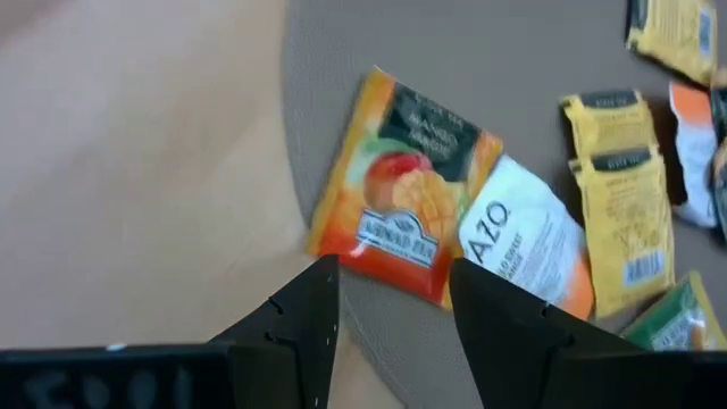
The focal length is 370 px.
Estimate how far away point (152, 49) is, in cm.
12.0
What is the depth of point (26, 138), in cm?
10.7
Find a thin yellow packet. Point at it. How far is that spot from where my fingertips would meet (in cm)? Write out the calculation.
Where the fingertips would meet: pixel (400, 272), depth: about 11.0 cm
Thin yellow packet: pixel (619, 176), depth: about 17.8 cm
Ahead = object depth - fingertip depth = 17.8 - 11.0 = 6.8 cm
Right of the fingertips: about 11.3 cm
Down from the fingertips: about -3.4 cm
Total distance = sqrt(ahead^2 + right^2 + down^2) = sqrt(6.8^2 + 11.3^2 + (-3.4)^2) = 13.6 cm
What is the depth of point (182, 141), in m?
0.121
